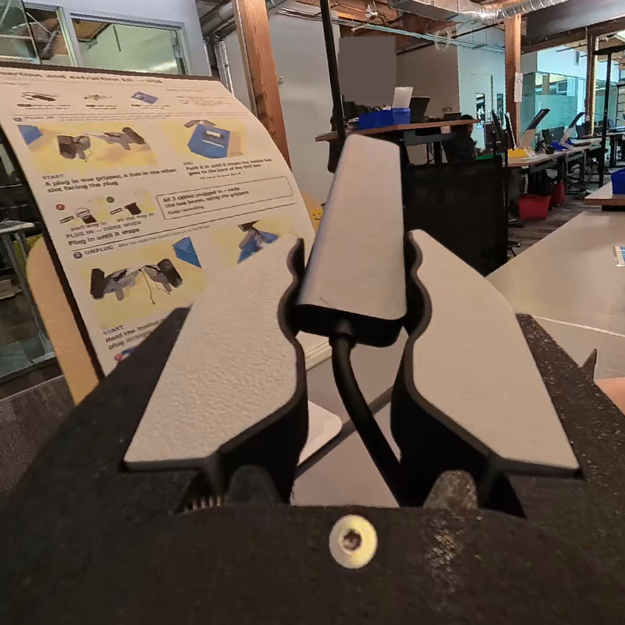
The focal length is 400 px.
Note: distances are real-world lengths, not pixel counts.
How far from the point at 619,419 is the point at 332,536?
53 mm

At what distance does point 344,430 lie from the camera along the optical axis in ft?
1.912

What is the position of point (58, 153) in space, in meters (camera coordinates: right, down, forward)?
(-0.241, -0.158, 0.397)

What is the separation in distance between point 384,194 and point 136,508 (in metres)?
0.120

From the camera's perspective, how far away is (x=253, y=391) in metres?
0.077

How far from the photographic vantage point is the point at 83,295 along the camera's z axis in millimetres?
388

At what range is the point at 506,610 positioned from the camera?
0.151 ft

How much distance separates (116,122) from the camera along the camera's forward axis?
1.458 feet

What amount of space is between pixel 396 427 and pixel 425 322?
24mm

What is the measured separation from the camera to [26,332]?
3.520 metres

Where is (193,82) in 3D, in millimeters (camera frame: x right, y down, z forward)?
(-165, -331, 549)

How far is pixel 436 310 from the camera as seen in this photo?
91mm

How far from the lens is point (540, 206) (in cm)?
424.0

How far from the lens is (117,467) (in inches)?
2.69

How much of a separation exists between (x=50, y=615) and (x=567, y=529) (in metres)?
0.064

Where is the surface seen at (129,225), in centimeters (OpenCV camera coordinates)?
(-17.9, -9.2, 41.3)
